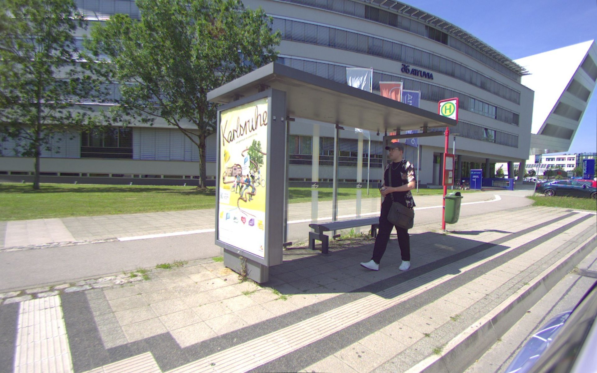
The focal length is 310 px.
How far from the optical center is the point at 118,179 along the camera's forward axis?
85.0 feet

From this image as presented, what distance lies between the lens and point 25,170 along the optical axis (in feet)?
84.3

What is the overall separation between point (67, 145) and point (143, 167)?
643cm

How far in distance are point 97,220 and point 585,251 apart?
10375 mm

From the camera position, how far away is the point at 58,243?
5.01 m

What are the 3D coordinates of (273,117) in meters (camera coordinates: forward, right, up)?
(3.32, -0.23, 0.68)

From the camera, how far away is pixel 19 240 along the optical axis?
5063 millimetres

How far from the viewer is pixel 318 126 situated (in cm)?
565

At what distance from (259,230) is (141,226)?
8.21ft

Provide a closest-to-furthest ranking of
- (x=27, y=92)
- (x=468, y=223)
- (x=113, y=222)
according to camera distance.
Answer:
1. (x=113, y=222)
2. (x=468, y=223)
3. (x=27, y=92)

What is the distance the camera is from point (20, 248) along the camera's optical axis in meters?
4.61

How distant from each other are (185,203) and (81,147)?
2105 centimetres

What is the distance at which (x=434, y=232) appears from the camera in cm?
709

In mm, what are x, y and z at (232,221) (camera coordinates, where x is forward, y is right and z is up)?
(4037, -817, -490)

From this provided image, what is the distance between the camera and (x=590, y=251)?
6384 mm

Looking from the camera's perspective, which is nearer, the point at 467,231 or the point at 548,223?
the point at 467,231

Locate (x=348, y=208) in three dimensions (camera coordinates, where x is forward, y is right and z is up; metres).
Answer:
(10.99, 1.93, -0.88)

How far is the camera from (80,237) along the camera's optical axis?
5533 mm

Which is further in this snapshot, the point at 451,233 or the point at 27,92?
the point at 27,92

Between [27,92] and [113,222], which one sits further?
[27,92]

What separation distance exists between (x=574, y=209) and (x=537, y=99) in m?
57.8

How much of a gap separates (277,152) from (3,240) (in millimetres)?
5034

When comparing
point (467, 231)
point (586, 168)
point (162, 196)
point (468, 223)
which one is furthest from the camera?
point (586, 168)
